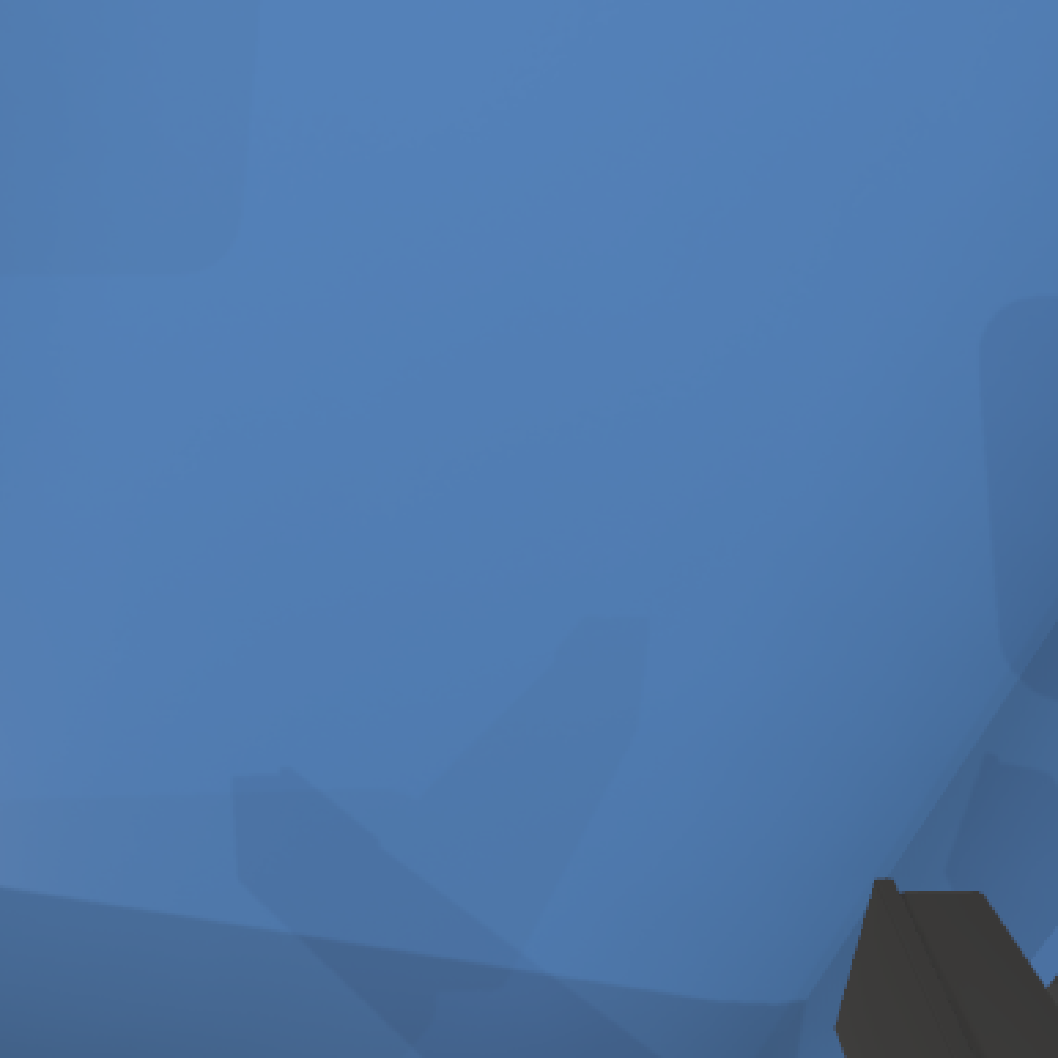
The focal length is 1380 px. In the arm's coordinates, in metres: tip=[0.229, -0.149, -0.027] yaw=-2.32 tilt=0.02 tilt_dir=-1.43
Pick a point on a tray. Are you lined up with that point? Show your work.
Tray: at (374, 423)
Going straight down, the gripper lands at: (329, 564)
Offset right in the image ~ 0.006 m
Offset up in the image ~ 0.017 m
Image right, in the arm's axes = (cos(yaw), sin(yaw)) = (cos(-2.32), sin(-2.32)) = (-0.681, -0.732)
Image up, in the arm's axes = (-sin(yaw), cos(yaw)) = (0.732, -0.681)
Move = offset right * image right + offset up * image up = 0.006 * (-0.681, -0.732) + 0.017 * (0.732, -0.681) = (0.008, -0.016) m
Goal = tip + move = (0.229, -0.149) + (0.008, -0.016) = (0.237, -0.165) m
Length of the move = sqrt(0.008**2 + (-0.016)**2) = 0.018 m
Lined up (within 0.02 m)? 0.018 < 0.02, so yes
